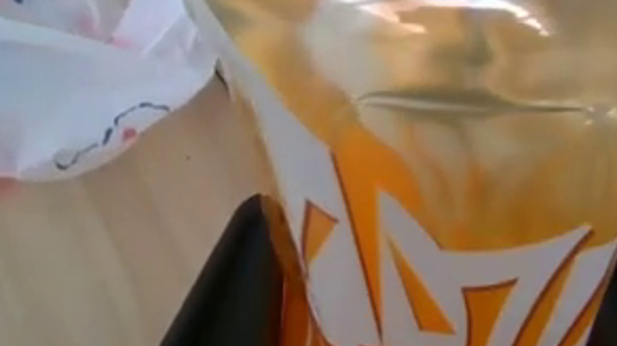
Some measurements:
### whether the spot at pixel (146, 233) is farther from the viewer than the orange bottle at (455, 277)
Yes.

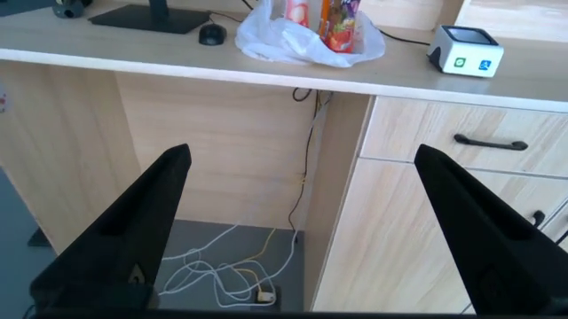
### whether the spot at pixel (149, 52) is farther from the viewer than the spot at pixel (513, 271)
Yes.

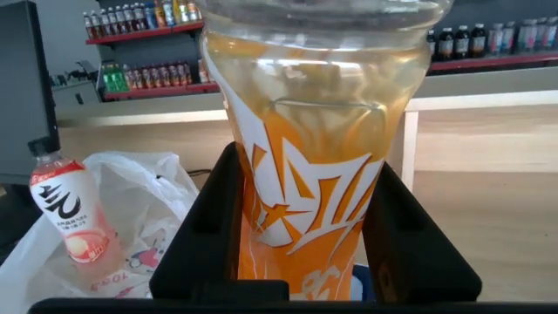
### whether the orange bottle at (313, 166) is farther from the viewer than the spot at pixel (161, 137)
No.

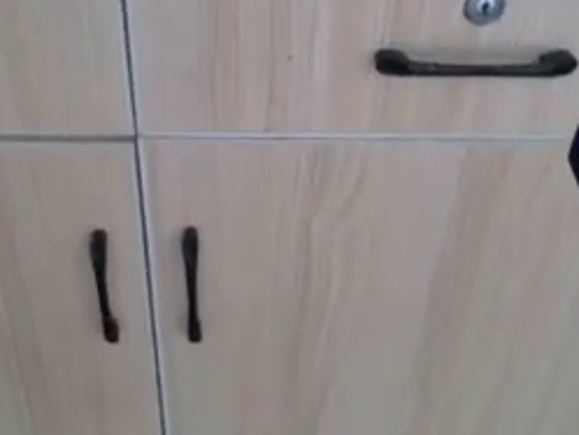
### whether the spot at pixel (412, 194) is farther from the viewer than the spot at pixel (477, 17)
Yes.

